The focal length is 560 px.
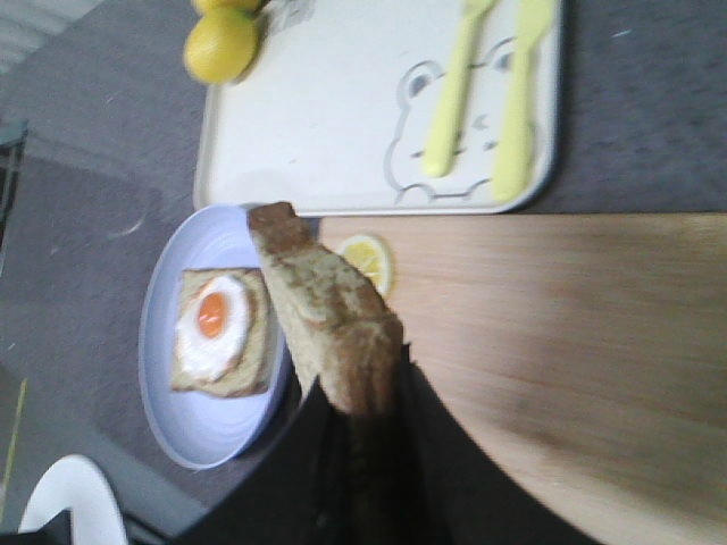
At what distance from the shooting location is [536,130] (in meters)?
0.310

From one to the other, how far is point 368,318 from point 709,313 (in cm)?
18.6

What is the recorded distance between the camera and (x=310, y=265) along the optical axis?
0.411ft

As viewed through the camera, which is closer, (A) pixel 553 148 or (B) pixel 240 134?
(A) pixel 553 148

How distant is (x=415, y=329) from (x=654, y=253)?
0.443ft

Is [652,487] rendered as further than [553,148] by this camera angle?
No

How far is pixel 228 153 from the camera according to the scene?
537 mm

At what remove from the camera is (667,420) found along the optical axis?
232mm

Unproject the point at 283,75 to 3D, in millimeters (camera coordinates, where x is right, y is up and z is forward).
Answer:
(-68, 163, 497)

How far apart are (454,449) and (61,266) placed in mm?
831

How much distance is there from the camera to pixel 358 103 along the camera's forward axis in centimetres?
42.3

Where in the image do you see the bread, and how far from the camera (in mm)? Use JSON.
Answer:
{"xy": [323, 317], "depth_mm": 107}

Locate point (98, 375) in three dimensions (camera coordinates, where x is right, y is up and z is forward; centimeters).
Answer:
(-30.2, -13.4, 65.1)

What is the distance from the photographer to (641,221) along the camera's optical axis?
0.253 m

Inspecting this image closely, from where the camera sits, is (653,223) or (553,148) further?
(553,148)

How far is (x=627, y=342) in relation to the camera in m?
0.248

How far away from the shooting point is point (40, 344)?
2.618ft

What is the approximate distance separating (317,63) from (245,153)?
108 mm
